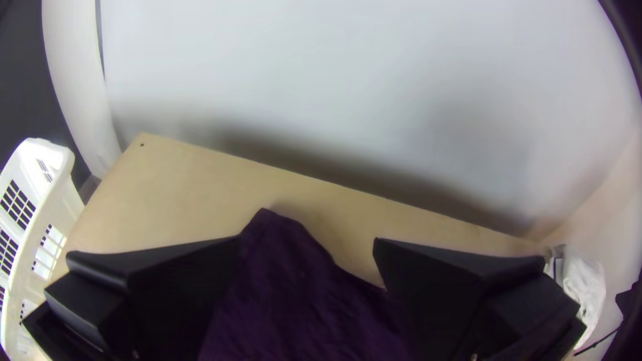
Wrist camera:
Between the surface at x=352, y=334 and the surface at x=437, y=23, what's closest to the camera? surface at x=352, y=334
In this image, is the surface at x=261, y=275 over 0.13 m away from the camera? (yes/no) Yes.
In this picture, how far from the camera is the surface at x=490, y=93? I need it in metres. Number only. 0.312
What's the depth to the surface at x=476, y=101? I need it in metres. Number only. 0.335
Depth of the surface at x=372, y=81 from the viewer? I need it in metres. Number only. 0.371
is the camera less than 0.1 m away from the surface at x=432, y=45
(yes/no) No.
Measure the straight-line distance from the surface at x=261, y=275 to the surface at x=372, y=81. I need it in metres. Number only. 0.355
